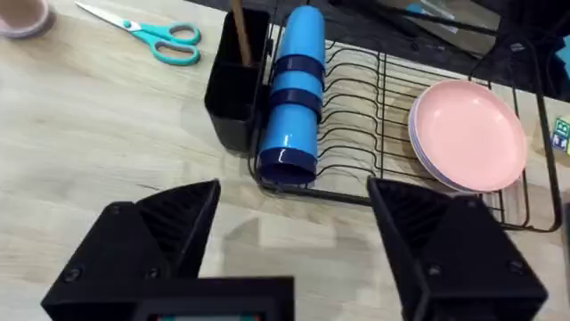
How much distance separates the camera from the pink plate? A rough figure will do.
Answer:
0.50 meters
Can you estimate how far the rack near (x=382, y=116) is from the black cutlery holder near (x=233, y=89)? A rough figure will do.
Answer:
0.25 meters
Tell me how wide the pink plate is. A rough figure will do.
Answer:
0.18 meters
